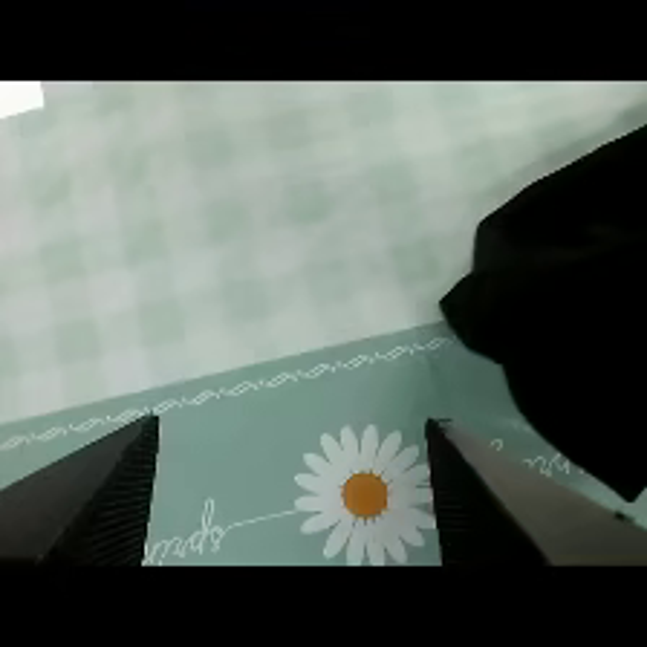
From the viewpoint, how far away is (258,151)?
25.38 inches

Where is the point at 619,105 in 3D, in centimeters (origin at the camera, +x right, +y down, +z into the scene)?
(28.6, -20.7, 62.5)

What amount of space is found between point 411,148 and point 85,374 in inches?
14.14

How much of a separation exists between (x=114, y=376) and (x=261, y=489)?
166 mm

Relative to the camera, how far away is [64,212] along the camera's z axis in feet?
2.128

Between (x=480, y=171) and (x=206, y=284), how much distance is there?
0.267m

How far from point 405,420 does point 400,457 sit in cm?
3.2

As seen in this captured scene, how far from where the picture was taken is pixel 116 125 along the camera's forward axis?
0.661 metres

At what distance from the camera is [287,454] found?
1.944ft

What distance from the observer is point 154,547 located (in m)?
0.588

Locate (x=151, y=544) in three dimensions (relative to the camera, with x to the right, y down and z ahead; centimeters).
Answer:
(-12.7, 17.8, 58.8)

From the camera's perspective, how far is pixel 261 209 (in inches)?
24.96

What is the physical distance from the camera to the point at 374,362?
60.1 cm

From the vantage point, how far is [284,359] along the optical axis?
608 mm

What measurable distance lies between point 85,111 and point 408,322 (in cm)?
36.9

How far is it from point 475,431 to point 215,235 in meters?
0.287

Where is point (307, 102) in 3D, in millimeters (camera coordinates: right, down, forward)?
(6, -218, 650)

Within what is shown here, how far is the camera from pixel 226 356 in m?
0.613
